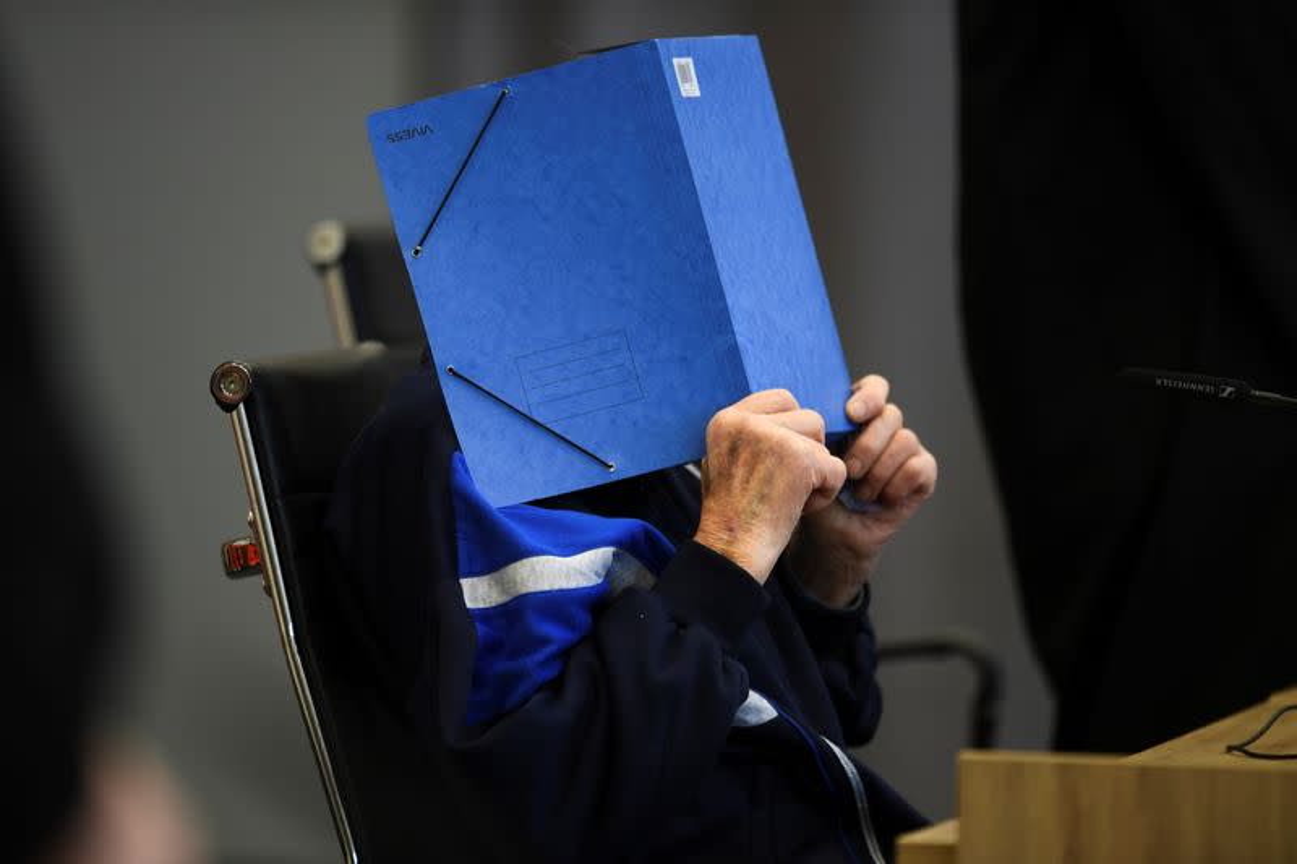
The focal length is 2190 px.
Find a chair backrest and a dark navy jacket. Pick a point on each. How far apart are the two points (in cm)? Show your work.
Chair backrest: pixel (313, 600), depth ≈ 168.2 cm
Dark navy jacket: pixel (626, 694), depth ≈ 156.6 cm
Gap in the image plane ≈ 24.9 cm
Depth gap = 168.2 - 156.6 = 11.6 cm
Distance = sqrt(gap in the image plane^2 + depth gap^2) = sqrt(24.9^2 + 11.6^2) = 27.5 cm
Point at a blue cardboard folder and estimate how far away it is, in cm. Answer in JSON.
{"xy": [607, 260], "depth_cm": 165.4}
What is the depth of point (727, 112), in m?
1.699
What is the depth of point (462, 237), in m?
1.645
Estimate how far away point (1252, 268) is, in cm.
224.6
